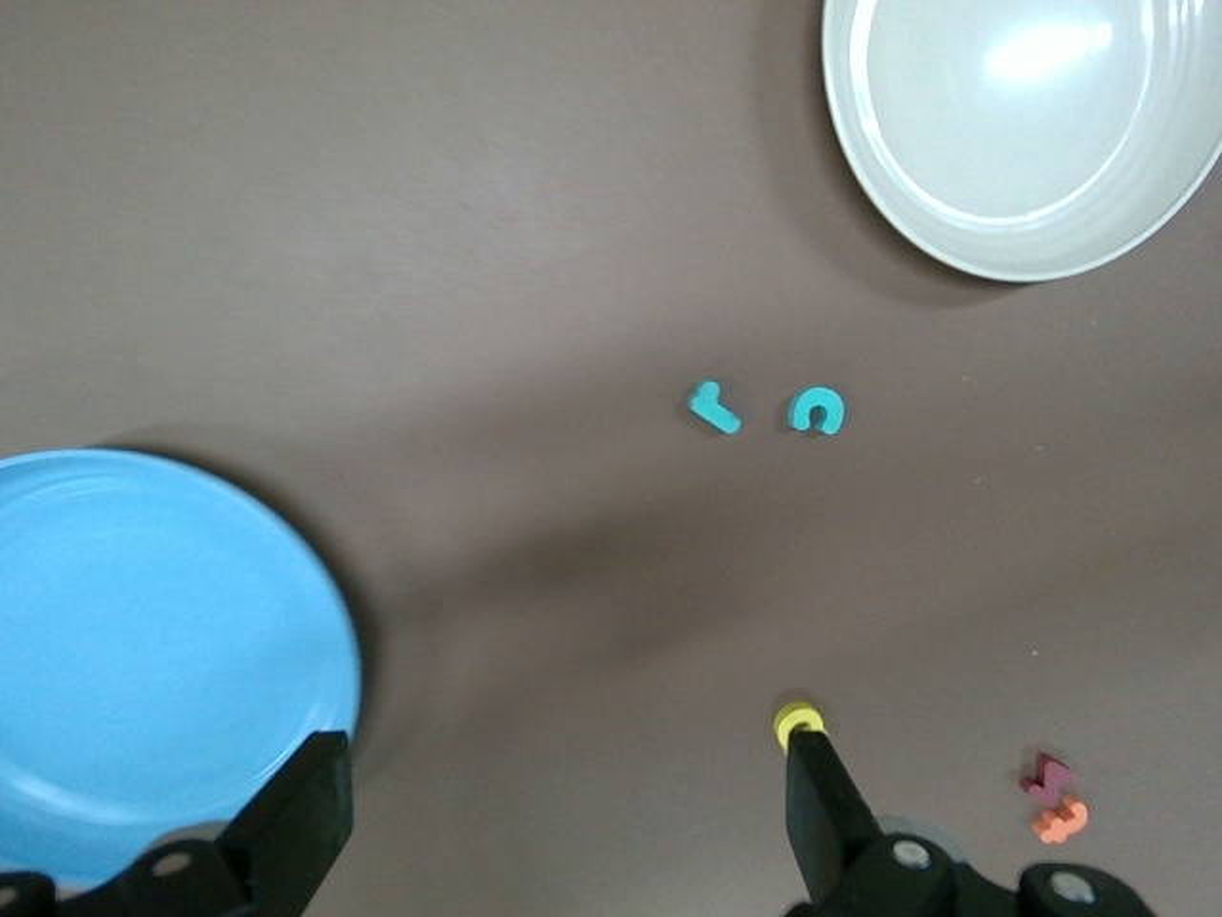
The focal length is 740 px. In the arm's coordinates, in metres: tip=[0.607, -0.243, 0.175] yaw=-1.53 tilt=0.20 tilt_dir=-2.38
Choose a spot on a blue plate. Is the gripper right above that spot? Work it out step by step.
Blue plate: at (180, 640)
Spot straight below the gripper: (541, 509)
Error right in the picture ≈ -0.162 m
Error up in the picture ≈ -0.049 m
Picture right, in the arm's axes = (cos(yaw), sin(yaw)) = (cos(-1.53), sin(-1.53)) = (0.041, -0.999)
Picture up, in the arm's axes = (-sin(yaw), cos(yaw)) = (0.999, 0.041)
Move = error right * picture right + error up * picture up = -0.162 * (0.041, -0.999) + (-0.049) * (0.999, 0.041) = (-0.056, 0.160) m
New position = tip + move = (0.607, -0.243) + (-0.056, 0.160) = (0.551, -0.083) m
Length of the move = sqrt((-0.056)^2 + 0.160^2) = 0.170 m
Lined up (within 0.02 m)? 0.170 >= 0.02, so no
